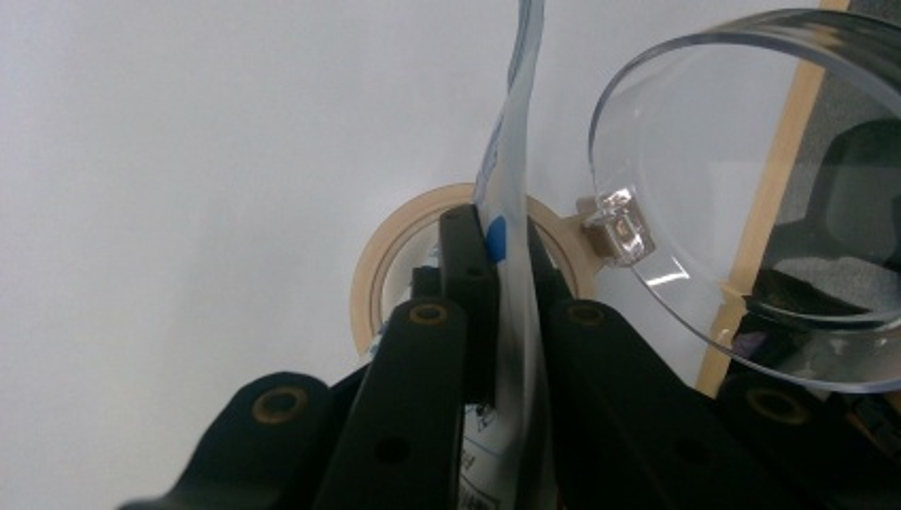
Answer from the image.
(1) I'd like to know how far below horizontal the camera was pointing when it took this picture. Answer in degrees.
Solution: 85 deg
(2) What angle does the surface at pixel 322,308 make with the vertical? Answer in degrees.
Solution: 90 deg
